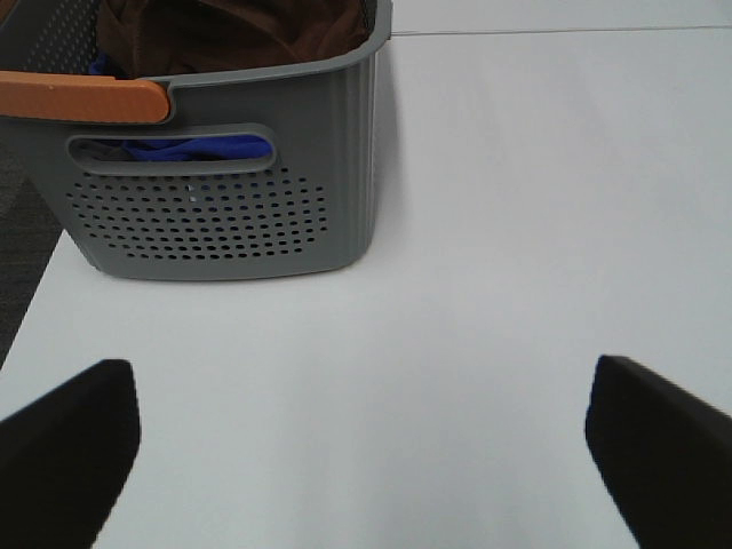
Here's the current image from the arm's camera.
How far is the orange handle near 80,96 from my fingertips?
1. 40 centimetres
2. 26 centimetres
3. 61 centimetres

2. 26 centimetres

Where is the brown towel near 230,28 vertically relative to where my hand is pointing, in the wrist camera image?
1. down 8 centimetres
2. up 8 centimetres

2. up 8 centimetres

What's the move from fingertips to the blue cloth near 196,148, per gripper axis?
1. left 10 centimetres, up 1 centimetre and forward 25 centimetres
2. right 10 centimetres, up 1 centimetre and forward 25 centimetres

1. left 10 centimetres, up 1 centimetre and forward 25 centimetres

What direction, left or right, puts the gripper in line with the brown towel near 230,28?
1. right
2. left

2. left

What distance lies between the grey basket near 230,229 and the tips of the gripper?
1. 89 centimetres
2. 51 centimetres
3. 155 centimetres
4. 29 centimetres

4. 29 centimetres

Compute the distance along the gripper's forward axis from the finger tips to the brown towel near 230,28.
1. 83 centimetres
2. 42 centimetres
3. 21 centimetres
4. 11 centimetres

2. 42 centimetres

